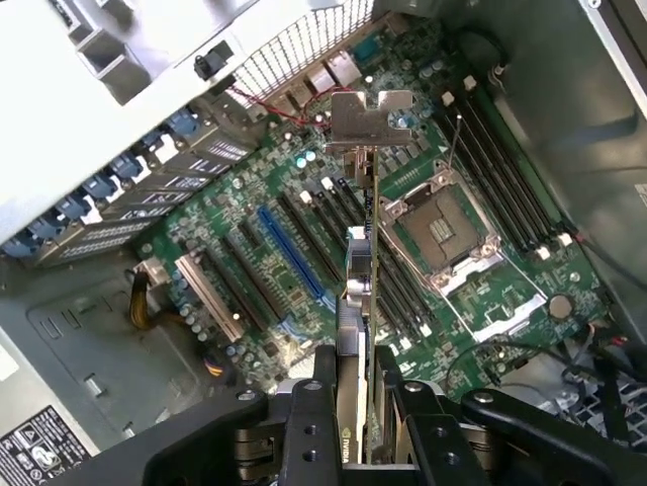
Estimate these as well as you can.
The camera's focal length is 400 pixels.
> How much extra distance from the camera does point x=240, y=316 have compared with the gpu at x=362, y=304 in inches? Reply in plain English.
Point x=240, y=316 is farther by 7.9 inches.
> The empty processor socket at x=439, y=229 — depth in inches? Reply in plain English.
Approximately 13.2 inches.
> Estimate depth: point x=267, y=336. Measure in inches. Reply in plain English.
Looks like 14.0 inches.
